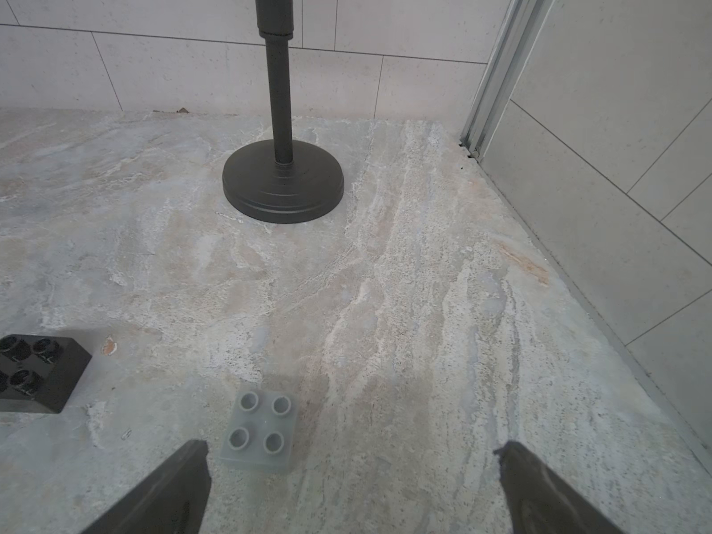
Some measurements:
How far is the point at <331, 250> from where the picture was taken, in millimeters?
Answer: 254 millimeters
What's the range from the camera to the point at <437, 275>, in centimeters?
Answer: 24.9 centimeters
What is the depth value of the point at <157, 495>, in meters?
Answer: 0.064 meters
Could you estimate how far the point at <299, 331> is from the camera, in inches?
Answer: 7.9 inches
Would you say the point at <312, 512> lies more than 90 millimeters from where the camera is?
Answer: Yes
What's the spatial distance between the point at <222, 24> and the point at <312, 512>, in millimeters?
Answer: 420 millimeters
